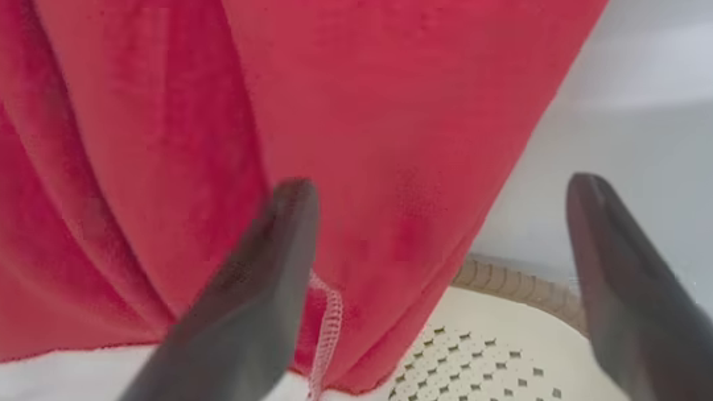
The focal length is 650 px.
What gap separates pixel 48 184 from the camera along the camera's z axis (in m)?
0.16

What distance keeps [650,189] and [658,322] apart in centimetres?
19.9

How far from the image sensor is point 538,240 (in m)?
0.30

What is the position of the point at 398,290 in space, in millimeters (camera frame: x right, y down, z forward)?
(12, 26, 186)

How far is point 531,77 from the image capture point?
130 millimetres

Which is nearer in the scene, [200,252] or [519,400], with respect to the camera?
[200,252]

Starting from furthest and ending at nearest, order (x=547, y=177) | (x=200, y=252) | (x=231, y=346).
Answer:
(x=547, y=177), (x=200, y=252), (x=231, y=346)

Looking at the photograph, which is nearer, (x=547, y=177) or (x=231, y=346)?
(x=231, y=346)

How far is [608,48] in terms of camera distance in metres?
0.19

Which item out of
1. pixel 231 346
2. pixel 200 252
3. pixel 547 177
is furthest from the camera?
pixel 547 177

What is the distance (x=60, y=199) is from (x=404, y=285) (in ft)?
0.29

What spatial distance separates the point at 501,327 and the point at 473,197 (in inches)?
6.33

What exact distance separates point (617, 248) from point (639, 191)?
189 millimetres

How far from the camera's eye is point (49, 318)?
0.717 feet

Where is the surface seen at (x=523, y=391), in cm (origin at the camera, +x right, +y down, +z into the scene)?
(7.8, 8.8, 29.9)

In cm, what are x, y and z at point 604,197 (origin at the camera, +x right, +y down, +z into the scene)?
(3.7, 0.0, 9.2)

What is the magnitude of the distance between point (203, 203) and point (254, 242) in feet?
0.23

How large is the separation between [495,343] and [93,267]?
18.5 centimetres

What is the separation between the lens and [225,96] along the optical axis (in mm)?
141

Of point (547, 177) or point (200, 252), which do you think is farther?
point (547, 177)

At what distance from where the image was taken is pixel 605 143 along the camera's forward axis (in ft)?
0.76

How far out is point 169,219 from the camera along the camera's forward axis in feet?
0.53

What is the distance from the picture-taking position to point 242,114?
145mm
